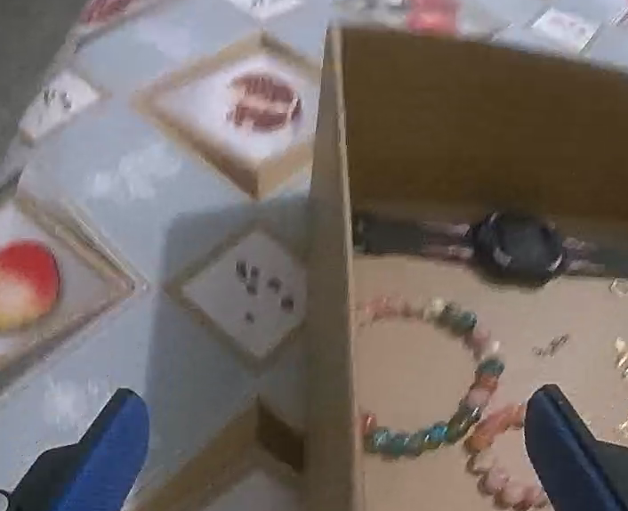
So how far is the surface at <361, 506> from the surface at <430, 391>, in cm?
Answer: 14.8 cm
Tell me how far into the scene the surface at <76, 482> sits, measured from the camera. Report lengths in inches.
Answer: 3.1 in
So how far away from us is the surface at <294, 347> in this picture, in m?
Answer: 0.261 m
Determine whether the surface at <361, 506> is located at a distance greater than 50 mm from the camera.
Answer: yes
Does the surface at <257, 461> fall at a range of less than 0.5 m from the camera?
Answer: yes
